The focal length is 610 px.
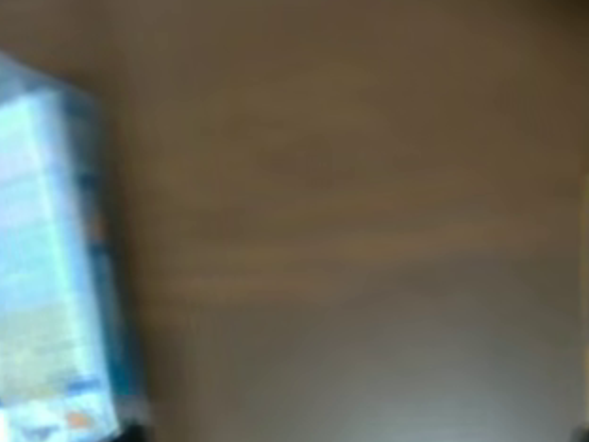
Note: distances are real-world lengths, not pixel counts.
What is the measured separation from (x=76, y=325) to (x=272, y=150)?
143 millimetres

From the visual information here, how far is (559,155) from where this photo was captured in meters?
0.270

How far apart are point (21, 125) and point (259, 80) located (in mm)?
148

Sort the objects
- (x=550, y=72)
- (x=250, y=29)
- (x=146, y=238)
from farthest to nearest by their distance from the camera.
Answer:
(x=146, y=238) → (x=250, y=29) → (x=550, y=72)

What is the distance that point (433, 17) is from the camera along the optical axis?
0.963 ft

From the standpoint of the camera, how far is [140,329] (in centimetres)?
35.8

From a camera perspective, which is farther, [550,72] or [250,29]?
[250,29]

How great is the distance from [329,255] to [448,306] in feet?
0.215

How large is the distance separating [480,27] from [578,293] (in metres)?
0.132

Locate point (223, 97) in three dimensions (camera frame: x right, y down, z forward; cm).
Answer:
(-3.7, -6.6, 33.8)

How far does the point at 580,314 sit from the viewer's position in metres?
0.265

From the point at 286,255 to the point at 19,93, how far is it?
0.194 meters

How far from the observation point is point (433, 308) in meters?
0.292

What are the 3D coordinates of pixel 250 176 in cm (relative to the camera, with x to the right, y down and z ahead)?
(-2.2, -2.3, 33.1)

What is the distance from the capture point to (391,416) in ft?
0.983

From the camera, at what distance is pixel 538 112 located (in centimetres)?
27.4

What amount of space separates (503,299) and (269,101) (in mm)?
156

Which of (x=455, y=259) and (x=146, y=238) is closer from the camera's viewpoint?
(x=455, y=259)

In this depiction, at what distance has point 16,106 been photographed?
1.258 feet

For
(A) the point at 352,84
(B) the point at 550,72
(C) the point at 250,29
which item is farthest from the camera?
(C) the point at 250,29

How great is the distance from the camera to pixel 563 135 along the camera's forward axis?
0.269 metres

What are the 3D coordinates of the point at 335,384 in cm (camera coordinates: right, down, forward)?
(2.1, 8.4, 31.1)

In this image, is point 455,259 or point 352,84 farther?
point 352,84
